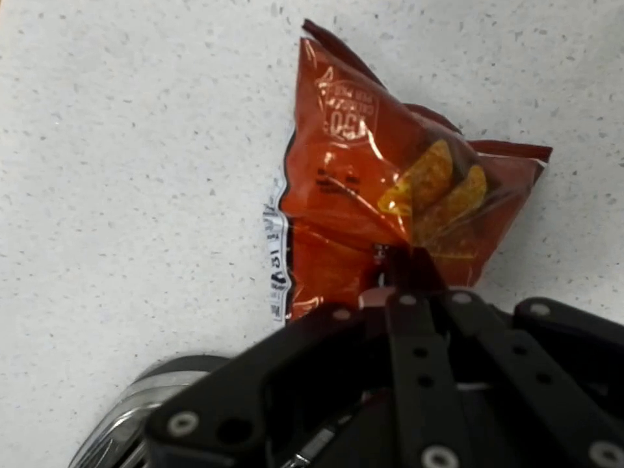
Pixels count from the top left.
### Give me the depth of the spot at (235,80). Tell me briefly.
Somewhere near 8.1 inches.

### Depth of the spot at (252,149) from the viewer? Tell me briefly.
Close to 8.8 inches.

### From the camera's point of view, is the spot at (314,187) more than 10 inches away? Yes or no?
no

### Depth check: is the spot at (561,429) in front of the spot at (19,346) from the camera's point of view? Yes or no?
yes

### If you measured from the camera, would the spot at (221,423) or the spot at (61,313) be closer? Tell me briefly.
Going with the spot at (221,423).

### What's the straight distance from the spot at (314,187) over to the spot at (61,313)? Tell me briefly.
roughly 8.0 inches

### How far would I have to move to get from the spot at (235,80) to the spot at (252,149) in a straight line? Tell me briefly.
My estimate is 1.3 inches.

